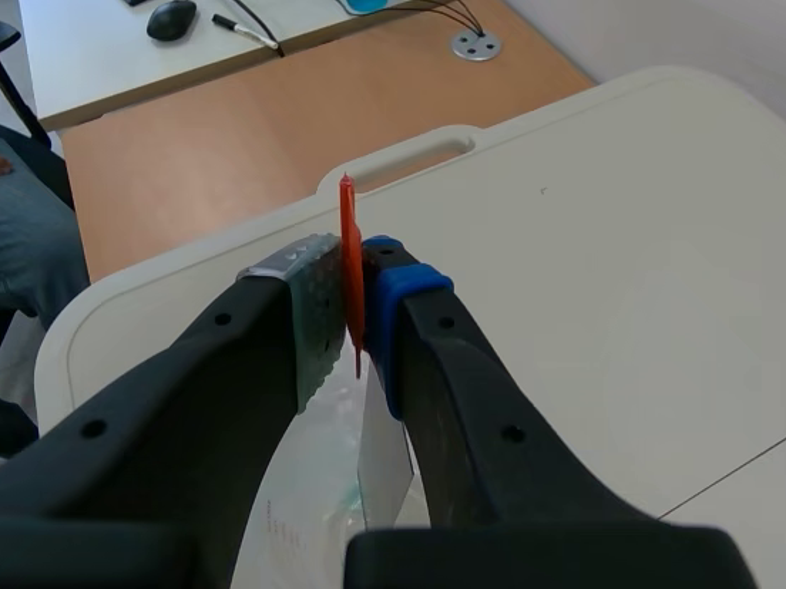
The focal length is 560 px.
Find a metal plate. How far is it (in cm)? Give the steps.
Location: (472, 47)
Edge pixels: (452, 45), (500, 45)
Span in pixels = 500 - 452 = 48 px
Real span ≈ 7.3 cm
Depth = focal length * real span / span in pixels = 560 * 7.3 / 48 = 85.2 cm
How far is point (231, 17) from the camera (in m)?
0.889
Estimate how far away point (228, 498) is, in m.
0.084
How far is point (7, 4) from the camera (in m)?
2.240
